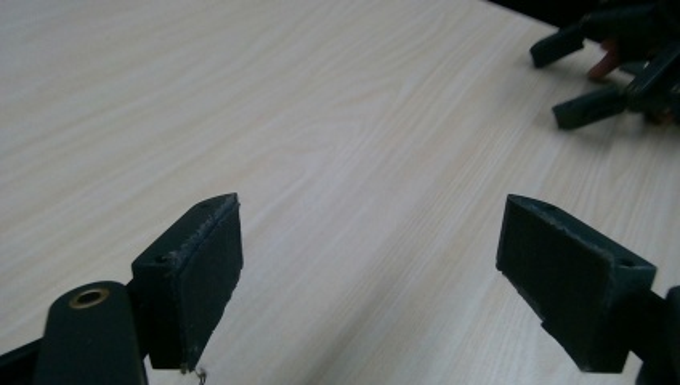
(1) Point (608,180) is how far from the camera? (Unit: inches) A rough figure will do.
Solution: 10 in.
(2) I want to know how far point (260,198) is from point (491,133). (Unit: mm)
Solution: 176 mm.
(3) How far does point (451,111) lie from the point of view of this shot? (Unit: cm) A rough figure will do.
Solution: 27 cm.
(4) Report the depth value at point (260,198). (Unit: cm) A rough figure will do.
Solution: 20 cm.
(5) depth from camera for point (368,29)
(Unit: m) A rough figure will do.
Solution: 0.34 m.
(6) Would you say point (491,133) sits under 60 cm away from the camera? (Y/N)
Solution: Y.
